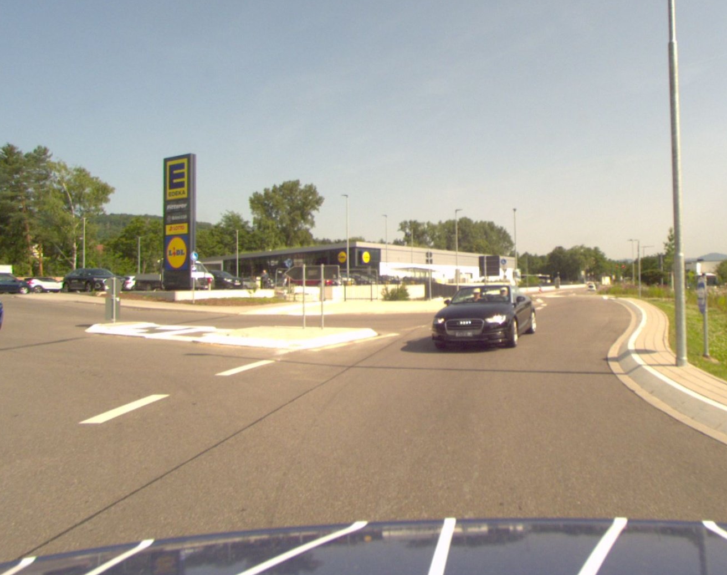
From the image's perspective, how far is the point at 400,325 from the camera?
1821cm

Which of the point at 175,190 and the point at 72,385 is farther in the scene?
the point at 175,190

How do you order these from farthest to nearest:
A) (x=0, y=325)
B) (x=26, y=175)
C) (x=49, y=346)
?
(x=26, y=175) → (x=0, y=325) → (x=49, y=346)

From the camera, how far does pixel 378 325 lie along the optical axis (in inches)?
726

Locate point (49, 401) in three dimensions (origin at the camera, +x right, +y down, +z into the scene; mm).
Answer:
(-4440, 1638, 8425)

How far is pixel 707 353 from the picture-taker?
846cm

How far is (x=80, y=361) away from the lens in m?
12.3

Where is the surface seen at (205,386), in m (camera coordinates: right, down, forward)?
(-2.48, 1.62, 9.07)

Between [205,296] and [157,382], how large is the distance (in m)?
21.5

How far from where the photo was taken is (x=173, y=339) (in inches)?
621

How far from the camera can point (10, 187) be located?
87.9 metres

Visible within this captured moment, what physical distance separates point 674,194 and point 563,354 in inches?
164

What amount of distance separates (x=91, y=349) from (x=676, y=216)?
13883 millimetres

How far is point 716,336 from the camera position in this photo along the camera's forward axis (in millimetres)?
10627

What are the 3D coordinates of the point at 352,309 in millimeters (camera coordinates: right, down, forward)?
(-239, 1042, 25279)

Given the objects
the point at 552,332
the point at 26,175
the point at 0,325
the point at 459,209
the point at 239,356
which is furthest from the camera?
the point at 26,175

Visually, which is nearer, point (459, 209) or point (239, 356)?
point (239, 356)

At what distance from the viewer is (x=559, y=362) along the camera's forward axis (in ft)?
28.5

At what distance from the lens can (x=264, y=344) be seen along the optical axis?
13006 millimetres

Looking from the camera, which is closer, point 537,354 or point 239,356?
point 537,354

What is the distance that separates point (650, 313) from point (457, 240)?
95.5 ft

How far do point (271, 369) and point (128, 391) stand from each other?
2.45m

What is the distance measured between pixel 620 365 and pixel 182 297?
25.8m
